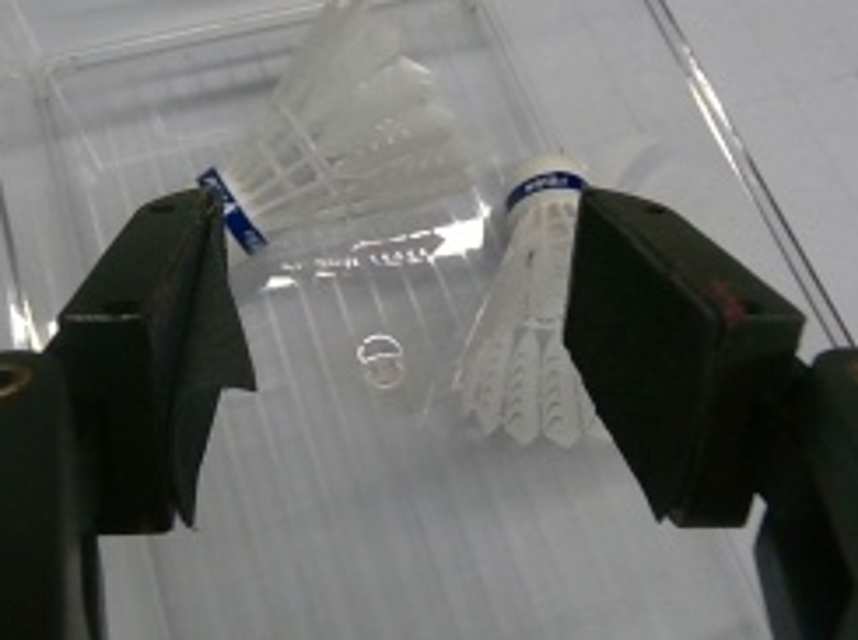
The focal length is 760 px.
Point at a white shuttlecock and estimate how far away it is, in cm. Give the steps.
Position in the image: (527, 400)
Opposite edges: (513, 187), (537, 434)
Span in pixels = √((537 − 513)² + (434 − 187)²) = 248 px
Actual span ≈ 7.0 cm
Distance from the camera = focal length × actual span / span in pixels = 760 × 7.0 / 248 = 21.5 cm
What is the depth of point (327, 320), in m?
0.222
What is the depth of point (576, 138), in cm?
25.3
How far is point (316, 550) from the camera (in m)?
0.200
